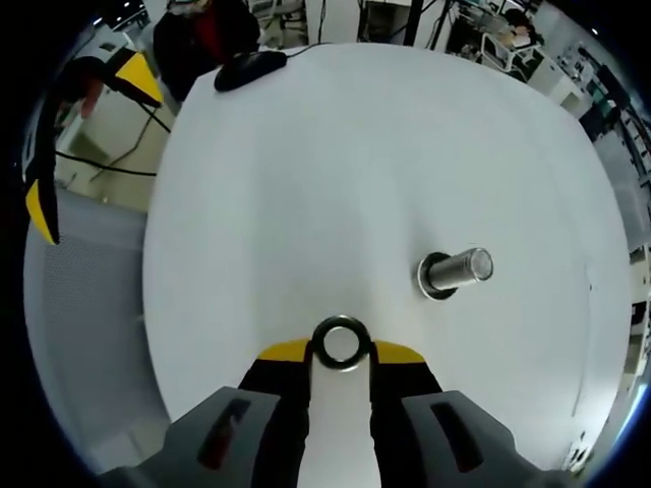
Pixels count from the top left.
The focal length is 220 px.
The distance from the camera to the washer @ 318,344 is 120 millimeters.
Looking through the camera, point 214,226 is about 168 millimeters away.
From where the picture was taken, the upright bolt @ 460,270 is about 101 millimeters away.
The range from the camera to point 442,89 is 211 millimeters.
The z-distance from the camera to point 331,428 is 128 millimeters.
